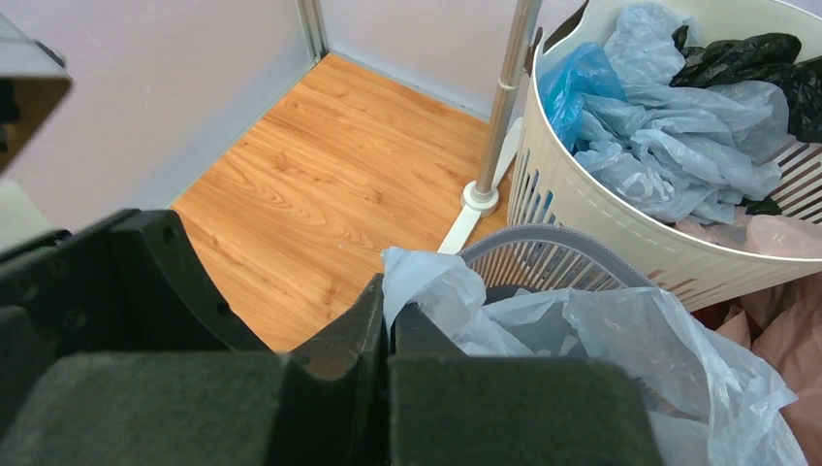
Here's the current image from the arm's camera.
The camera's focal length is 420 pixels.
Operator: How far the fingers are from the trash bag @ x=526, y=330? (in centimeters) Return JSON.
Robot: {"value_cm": 19.5}
